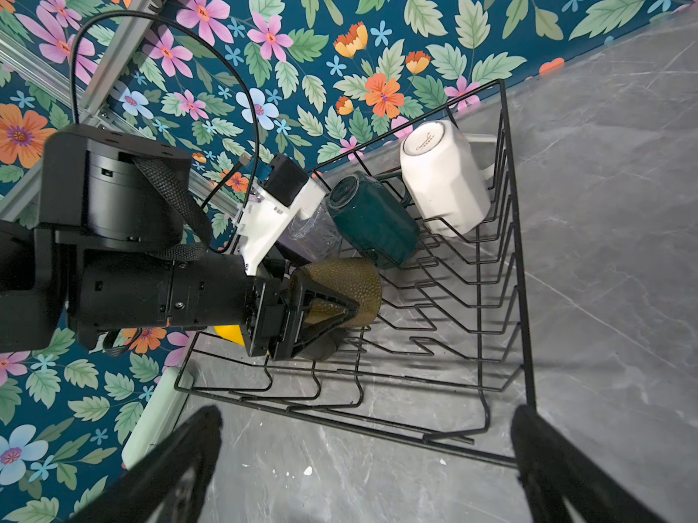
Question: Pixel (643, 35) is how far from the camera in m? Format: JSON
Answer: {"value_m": 0.340}

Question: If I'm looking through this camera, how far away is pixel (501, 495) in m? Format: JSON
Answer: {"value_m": 0.246}

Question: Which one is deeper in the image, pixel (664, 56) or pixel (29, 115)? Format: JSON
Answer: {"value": "pixel (29, 115)"}

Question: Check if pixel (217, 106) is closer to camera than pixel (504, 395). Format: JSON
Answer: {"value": false}

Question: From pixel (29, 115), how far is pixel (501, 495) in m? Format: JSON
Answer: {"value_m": 1.000}

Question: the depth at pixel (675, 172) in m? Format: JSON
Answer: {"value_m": 0.261}

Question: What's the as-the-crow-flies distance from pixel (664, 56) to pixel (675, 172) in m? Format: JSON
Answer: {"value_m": 0.161}

